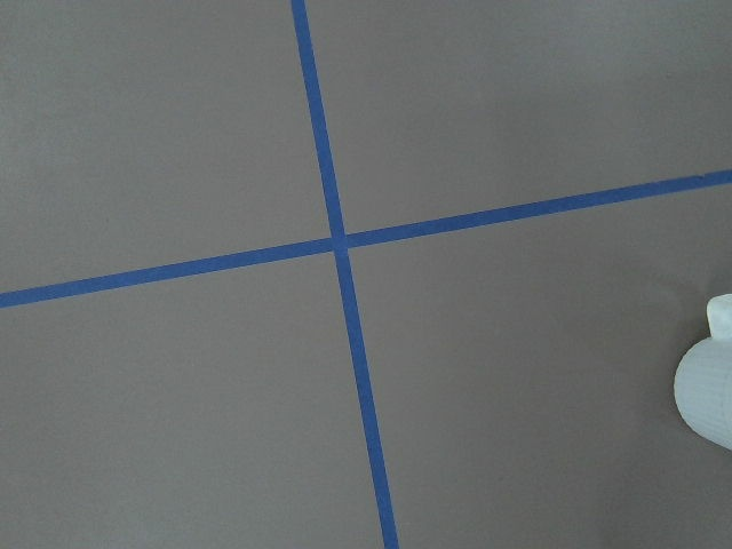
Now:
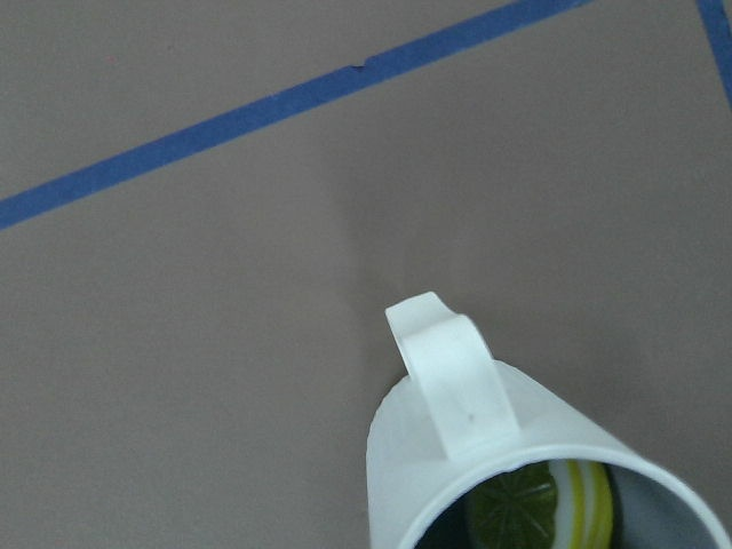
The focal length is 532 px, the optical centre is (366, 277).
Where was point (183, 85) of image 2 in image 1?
[614, 169]
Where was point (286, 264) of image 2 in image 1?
[648, 269]
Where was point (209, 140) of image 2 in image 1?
[622, 198]
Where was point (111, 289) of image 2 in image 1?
[556, 263]
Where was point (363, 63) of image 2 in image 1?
[704, 177]
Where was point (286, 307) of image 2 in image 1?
[643, 291]
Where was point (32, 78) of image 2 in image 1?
[541, 150]
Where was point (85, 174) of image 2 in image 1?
[556, 202]
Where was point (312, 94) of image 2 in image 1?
[677, 186]
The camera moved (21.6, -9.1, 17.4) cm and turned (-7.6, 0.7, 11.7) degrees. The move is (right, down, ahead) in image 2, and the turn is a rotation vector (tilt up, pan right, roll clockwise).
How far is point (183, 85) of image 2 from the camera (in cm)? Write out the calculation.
In image 1: (614, 169)
Lens distortion: small
Without the rotation = (614, 169) rotated by (7.6, -0.7, -11.7) degrees = (581, 44)
Disparity in x = 581 - 183 = 398 px
Pixels from centre = 581 - 366 = 215 px
Depth = (focal length * move right - pixels from centre * move ahead) / disparity = (532 * 21.6 - 215 * 17.4) / 398 = (11491.2 - 3741) / 398 = 7750.2 / 398 = 19.5 cm
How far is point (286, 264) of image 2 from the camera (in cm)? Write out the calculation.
In image 1: (648, 269)
Lens distortion: small
Without the rotation = (648, 269) rotated by (7.6, -0.7, -11.7) degrees = (630, 141)
Disparity in x = 630 - 286 = 344 px
Pixels from centre = 630 - 366 = 264 px
Depth = (focal length * move right - pixels from centre * move ahead) / disparity = (532 * 21.6 - 264 * 17.4) / 344 = (11491.2 - 4593.6) / 344 = 6897.6 / 344 = 20.1 cm
